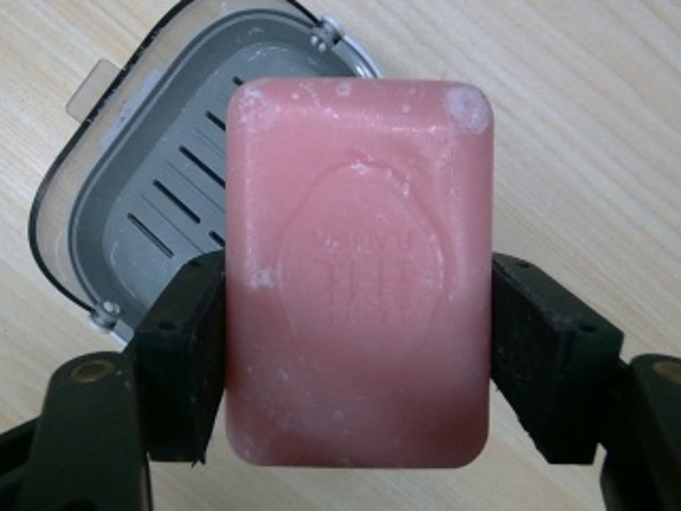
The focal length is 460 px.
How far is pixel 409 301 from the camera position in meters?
0.08

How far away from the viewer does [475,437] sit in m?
0.09

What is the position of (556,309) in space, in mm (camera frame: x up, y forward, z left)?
(-9, 74, -34)

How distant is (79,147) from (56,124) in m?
0.04

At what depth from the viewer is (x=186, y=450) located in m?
0.07

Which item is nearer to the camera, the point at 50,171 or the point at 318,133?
the point at 318,133

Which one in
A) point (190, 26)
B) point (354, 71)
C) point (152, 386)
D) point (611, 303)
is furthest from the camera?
point (611, 303)

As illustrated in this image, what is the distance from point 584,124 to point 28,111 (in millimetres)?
242

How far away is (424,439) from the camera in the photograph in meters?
0.09

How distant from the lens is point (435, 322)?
8.4cm

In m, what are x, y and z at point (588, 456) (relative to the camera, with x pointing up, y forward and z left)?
(-0.032, 0.076, -0.040)

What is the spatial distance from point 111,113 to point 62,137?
0.05 metres

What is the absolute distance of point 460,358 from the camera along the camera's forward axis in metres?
0.09

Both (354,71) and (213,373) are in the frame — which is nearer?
(213,373)

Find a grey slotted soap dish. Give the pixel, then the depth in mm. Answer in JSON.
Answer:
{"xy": [150, 182], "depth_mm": 174}

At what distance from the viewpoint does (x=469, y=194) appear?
83 mm

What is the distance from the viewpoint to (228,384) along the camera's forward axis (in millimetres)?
86

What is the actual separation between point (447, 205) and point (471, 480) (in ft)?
0.60
